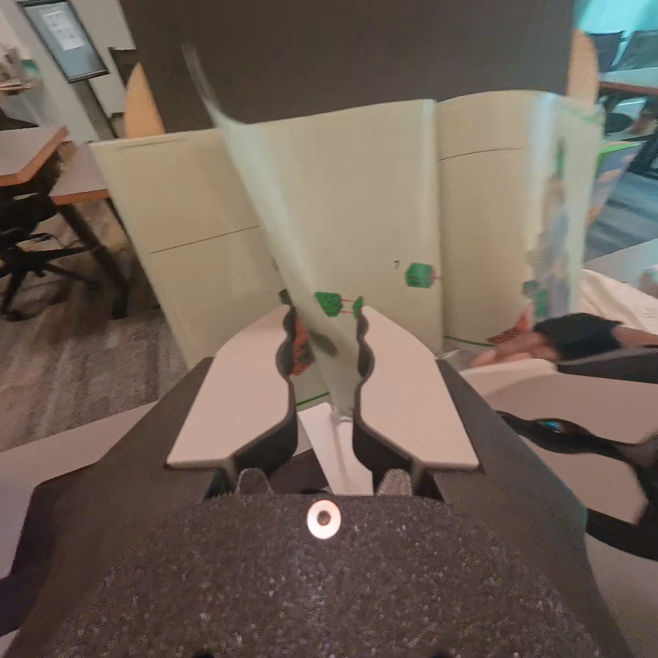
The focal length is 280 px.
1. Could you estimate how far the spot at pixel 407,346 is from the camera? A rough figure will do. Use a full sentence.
The spot at pixel 407,346 lies at roughly 10 cm from the camera.
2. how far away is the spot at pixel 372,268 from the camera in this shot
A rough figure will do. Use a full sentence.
In this image, the depth of the spot at pixel 372,268 is roughly 19 cm.
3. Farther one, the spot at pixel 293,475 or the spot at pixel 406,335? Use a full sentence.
Out of the spot at pixel 293,475 and the spot at pixel 406,335, the one further from the camera is the spot at pixel 293,475.
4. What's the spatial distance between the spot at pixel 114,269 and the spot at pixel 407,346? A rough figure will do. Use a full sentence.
The 3D distance between the spot at pixel 114,269 and the spot at pixel 407,346 comes to 197 cm.
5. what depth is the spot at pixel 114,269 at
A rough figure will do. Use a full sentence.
Seen from the camera, the spot at pixel 114,269 lies at a depth of 158 cm.
